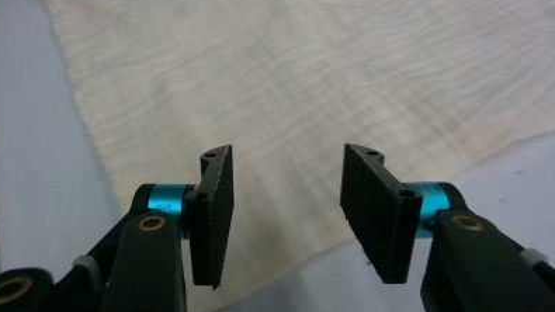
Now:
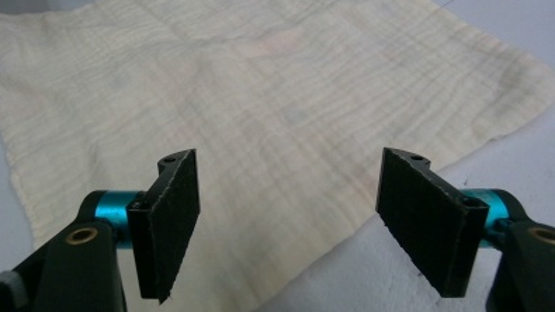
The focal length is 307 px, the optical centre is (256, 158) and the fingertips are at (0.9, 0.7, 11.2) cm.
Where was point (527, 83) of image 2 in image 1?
out of view
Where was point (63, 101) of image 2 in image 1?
[126, 25]
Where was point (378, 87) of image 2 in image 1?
[465, 53]
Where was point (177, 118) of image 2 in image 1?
[248, 59]
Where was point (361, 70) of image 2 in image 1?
[446, 35]
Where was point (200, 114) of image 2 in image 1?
[273, 58]
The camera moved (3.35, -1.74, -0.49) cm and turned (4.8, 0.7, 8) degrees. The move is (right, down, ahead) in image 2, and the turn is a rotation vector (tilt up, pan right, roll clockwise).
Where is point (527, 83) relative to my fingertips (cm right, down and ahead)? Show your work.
Match in image 1: out of view, so can't triangulate
Depth by eye ≈ 17.2 cm
Right of the camera ≈ 15.4 cm
Down from the camera ≈ -4.2 cm
From the fingertips = (right, down, depth) - fingertips = (15.4, -4.2, 17.2) - (0.9, 0.7, 11.2) = (14.5, -4.9, 6.0) cm
Is that point where the fingertips would close? no
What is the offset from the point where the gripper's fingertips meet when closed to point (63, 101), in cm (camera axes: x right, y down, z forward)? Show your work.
Match in image 1: (126, 25)
Lens distortion: small
With the camera's turn undone = (126, 25) rotated by (-4.8, -0.7, -8) degrees = (110, 73)
Disparity in x = 110 - 63 = 47 px
Pixels from centre = 110 - 256 = -146 px
Depth = (focal length · move right - pixels from centre · move ahead) / disparity = (307 · 3.35 - (-146) · (-0.49)) / 47 = (1028.45 - 71.54) / 47 = 956.91 / 47 = 20.4 cm
Right of the camera ≈ -13.0 cm
Down from the camera ≈ -3.8 cm
From the fingertips = (right, down, depth) - fingertips = (-13.0, -3.8, 20.4) - (0.9, 0.7, 11.2) = (-13.9, -4.5, 9.2) cm
Is that point where the fingertips would close? no
